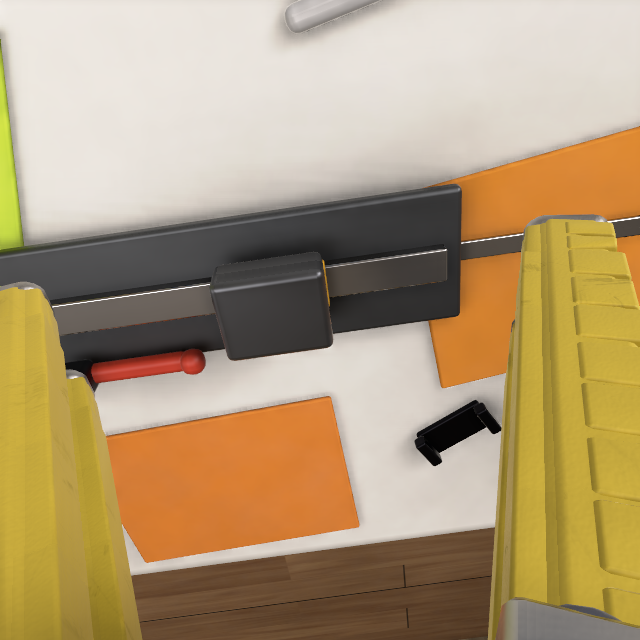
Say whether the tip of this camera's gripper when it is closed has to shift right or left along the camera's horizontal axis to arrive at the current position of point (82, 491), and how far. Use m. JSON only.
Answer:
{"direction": "left", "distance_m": 0.045}

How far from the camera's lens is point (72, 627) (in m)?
0.065

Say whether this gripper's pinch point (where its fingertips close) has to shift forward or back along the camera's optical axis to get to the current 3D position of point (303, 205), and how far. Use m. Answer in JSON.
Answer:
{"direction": "forward", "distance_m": 0.127}

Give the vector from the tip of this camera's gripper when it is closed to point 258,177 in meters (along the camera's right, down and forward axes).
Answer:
(-0.024, -0.073, 0.124)

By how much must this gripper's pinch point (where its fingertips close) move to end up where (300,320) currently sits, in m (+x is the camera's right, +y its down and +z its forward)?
(-0.002, 0.002, 0.111)

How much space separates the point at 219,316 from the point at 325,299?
52mm

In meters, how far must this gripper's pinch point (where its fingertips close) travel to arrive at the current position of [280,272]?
0.104

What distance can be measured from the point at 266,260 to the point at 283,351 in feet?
0.154

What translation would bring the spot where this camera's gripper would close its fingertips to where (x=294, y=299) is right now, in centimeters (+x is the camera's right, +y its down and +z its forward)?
(-0.5, -0.9, 10.4)

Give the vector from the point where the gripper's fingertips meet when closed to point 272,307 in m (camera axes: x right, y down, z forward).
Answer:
(-0.015, -0.005, 0.106)

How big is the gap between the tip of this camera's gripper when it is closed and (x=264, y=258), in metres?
0.139

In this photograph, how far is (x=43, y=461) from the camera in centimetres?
8.3

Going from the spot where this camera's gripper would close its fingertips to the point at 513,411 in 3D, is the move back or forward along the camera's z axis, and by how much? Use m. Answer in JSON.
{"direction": "back", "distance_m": 0.060}

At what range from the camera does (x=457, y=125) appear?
26.3 centimetres

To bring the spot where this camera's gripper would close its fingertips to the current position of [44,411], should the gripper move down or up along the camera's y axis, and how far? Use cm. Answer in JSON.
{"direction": "down", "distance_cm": 1.8}

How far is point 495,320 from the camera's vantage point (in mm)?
322

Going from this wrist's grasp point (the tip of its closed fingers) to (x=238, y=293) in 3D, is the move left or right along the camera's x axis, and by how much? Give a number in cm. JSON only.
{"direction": "left", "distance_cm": 3.1}

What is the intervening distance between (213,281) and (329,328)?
0.202 ft

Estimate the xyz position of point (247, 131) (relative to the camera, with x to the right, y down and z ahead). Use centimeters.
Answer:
(-3.6, -9.4, 25.9)

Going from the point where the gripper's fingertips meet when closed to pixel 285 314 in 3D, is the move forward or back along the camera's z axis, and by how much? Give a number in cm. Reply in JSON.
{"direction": "forward", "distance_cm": 10.8}
